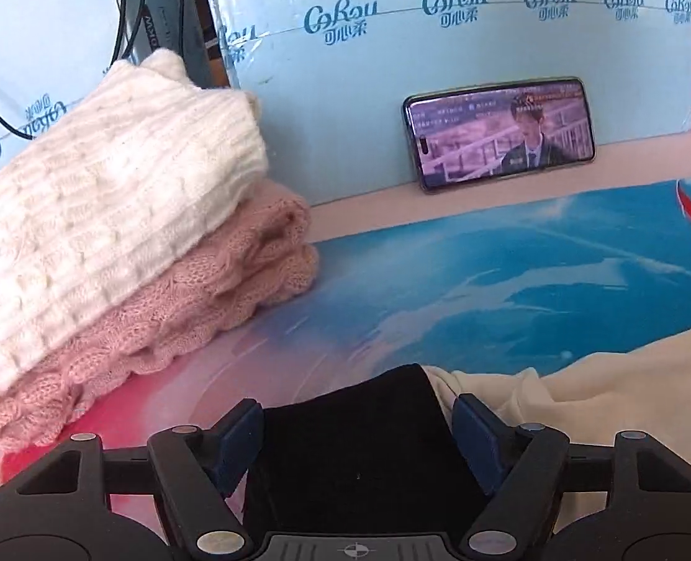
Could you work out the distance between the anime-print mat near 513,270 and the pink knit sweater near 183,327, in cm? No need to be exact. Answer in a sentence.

A string stretched from the anime-print mat near 513,270 to the pink knit sweater near 183,327 would measure 17 cm.

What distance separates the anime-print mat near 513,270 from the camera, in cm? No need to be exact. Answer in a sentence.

The anime-print mat near 513,270 sits 23 cm from the camera.

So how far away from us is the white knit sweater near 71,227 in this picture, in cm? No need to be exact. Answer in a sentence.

Looking through the camera, the white knit sweater near 71,227 is about 18 cm away.

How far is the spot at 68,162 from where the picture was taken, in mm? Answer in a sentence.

The distance between the lens and the spot at 68,162 is 193 mm.

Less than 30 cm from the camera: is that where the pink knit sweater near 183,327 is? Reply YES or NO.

YES

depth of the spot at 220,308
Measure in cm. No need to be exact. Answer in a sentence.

The spot at 220,308 has a depth from the camera of 22 cm.

